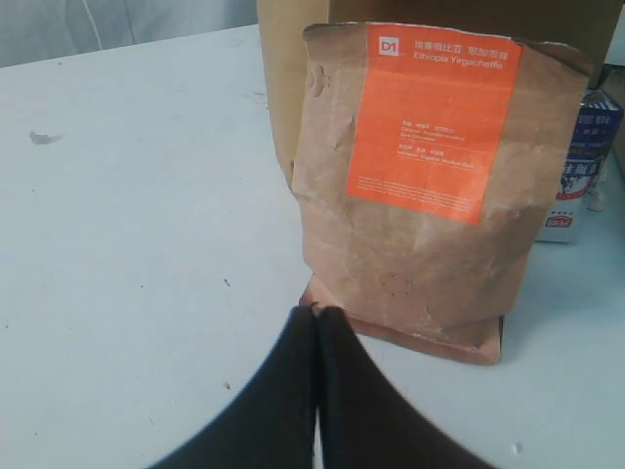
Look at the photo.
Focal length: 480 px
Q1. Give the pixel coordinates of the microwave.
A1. No microwave in this image.

